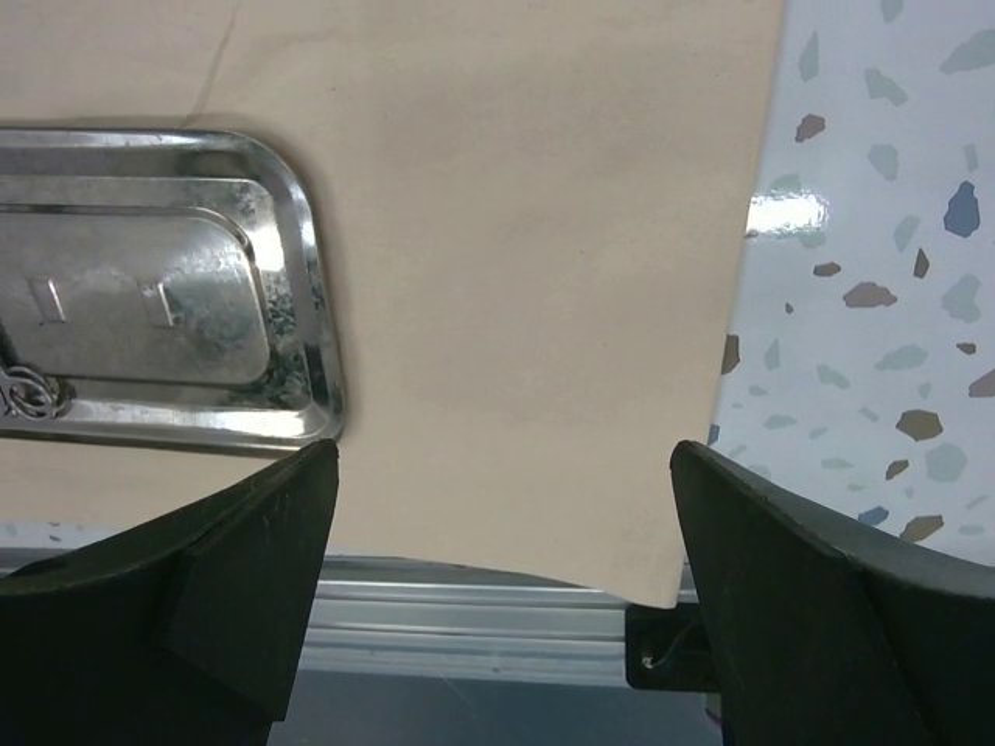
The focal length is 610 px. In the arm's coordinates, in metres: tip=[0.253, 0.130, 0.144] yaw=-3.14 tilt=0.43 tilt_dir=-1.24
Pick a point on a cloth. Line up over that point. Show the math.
Cloth: at (544, 264)
Where the gripper would land: (551, 285)
Error right in the image: about -0.003 m
Error up in the image: about 0.009 m
Image right, in the arm's axes = (cos(yaw), sin(yaw)) = (cos(-3.14), sin(-3.14)) = (-1.000, -0.002)
Image up, in the arm's axes = (-sin(yaw), cos(yaw)) = (0.002, -1.000)
Move = error right * image right + error up * image up = -0.003 * (-1.000, -0.002) + 0.009 * (0.002, -1.000) = (0.003, -0.009) m
New position = tip + move = (0.253, 0.130) + (0.003, -0.009) = (0.256, 0.121) m
Distance to move = sqrt(0.003^2 + (-0.009)^2) = 0.009 m
Lined up before the move (within 0.02 m)? 0.009 < 0.02, so yes
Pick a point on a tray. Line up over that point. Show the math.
Tray: at (171, 280)
Where the gripper would land: (551, 285)
Error right in the image: about -0.179 m
Error up in the image: about -0.005 m
Image right, in the arm's axes = (cos(yaw), sin(yaw)) = (cos(-3.14), sin(-3.14)) = (-1.000, -0.002)
Image up, in the arm's axes = (-sin(yaw), cos(yaw)) = (0.002, -1.000)
Move = error right * image right + error up * image up = -0.179 * (-1.000, -0.002) + (-0.005) * (0.002, -1.000) = (0.179, 0.005) m
New position = tip + move = (0.253, 0.130) + (0.179, 0.005) = (0.432, 0.135) m
Distance to move = sqrt(0.179^2 + 0.005^2) = 0.179 m
Lined up before the move (within 0.02 m)? 0.179 >= 0.02, so no
